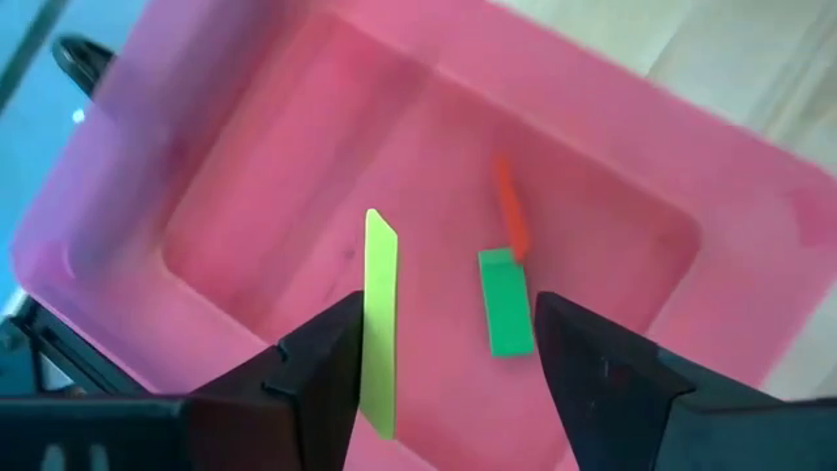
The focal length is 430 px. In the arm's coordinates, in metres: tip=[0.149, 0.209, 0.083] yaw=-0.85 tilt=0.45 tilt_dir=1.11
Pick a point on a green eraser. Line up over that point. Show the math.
Green eraser: pixel (504, 293)
Going straight down, the gripper lands at: (479, 293)
Error right in the image: about 0.011 m
Error up in the image: about -0.001 m
Image right, in the arm's axes = (cos(yaw), sin(yaw)) = (cos(-0.85), sin(-0.85)) = (0.660, -0.751)
Image up, in the arm's axes = (-sin(yaw), cos(yaw)) = (0.751, 0.660)
Move = error right * image right + error up * image up = 0.011 * (0.660, -0.751) + (-0.001) * (0.751, 0.660) = (0.007, -0.009) m
Goal = tip + move = (0.149, 0.209) + (0.007, -0.009) = (0.156, 0.200) m
Length of the move = sqrt(0.007^2 + (-0.009)^2) = 0.011 m
Lined up already (within 0.02 m)? 0.011 < 0.02, so yes
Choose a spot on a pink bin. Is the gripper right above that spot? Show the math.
Pink bin: pixel (289, 113)
Going straight down, the gripper lands at: (479, 293)
Error right in the image: about -0.100 m
Error up in the image: about 0.094 m
Image right, in the arm's axes = (cos(yaw), sin(yaw)) = (cos(-0.85), sin(-0.85)) = (0.660, -0.751)
Image up, in the arm's axes = (-sin(yaw), cos(yaw)) = (0.751, 0.660)
Move = error right * image right + error up * image up = -0.100 * (0.660, -0.751) + 0.094 * (0.751, 0.660) = (0.005, 0.137) m
Goal = tip + move = (0.149, 0.209) + (0.005, 0.137) = (0.154, 0.346) m
Length of the move = sqrt(0.005^2 + 0.137^2) = 0.137 m
Lined up (within 0.02 m)? 0.137 >= 0.02, so no
